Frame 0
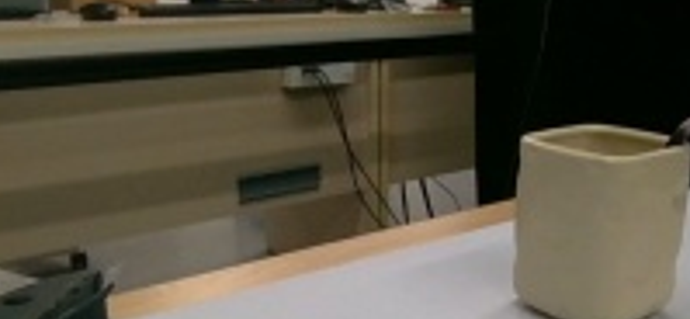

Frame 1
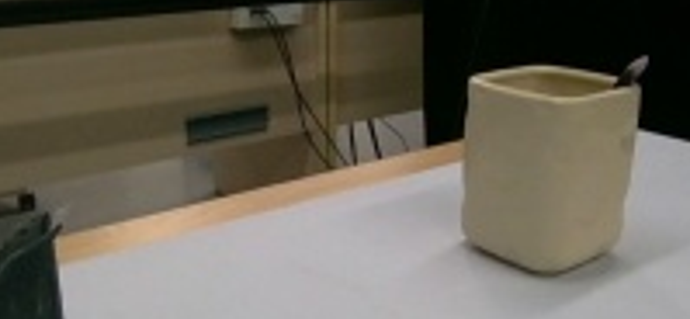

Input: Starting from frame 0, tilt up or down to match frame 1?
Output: down
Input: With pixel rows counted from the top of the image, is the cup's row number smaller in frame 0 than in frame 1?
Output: no
